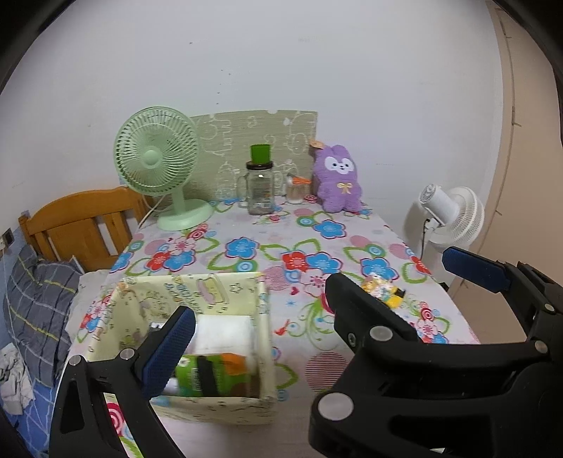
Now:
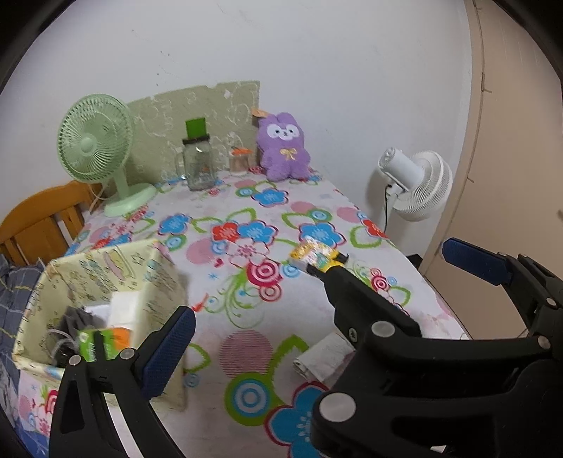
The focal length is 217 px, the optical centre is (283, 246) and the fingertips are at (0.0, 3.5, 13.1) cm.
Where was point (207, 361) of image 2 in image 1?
[294, 379]
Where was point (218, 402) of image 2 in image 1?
[306, 413]
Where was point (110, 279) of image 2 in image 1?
[198, 303]
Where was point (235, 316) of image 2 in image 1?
[316, 340]
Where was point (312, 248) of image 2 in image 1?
[377, 283]
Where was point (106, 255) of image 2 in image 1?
[199, 281]
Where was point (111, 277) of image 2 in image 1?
[200, 301]
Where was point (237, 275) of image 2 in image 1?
[313, 304]
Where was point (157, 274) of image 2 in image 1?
[268, 306]
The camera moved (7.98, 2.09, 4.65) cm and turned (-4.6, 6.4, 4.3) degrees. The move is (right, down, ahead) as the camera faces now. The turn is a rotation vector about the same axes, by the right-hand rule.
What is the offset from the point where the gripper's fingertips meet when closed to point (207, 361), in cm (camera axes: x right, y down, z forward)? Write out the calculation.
Same point in image 1: (294, 379)
Lens distortion: too large to triangulate
Estimated depth ≈ 19.7 cm
Right of the camera ≈ -8.1 cm
Down from the camera ≈ 12.3 cm
Offset = (right, down, depth) − fingertips = (-8.1, 12.3, 19.7) − (0.0, 3.5, 13.1) = (-8.1, 8.8, 6.6) cm
Is that point where the fingertips would close? no
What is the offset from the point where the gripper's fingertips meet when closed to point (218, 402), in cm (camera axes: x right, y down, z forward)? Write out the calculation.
Same point in image 1: (306, 413)
Lens distortion: too large to triangulate
Estimated depth ≈ 16.3 cm
Right of the camera ≈ -6.3 cm
Down from the camera ≈ 15.1 cm
Offset = (right, down, depth) − fingertips = (-6.3, 15.1, 16.3) − (0.0, 3.5, 13.1) = (-6.3, 11.6, 3.2) cm
Is that point where the fingertips would close? no
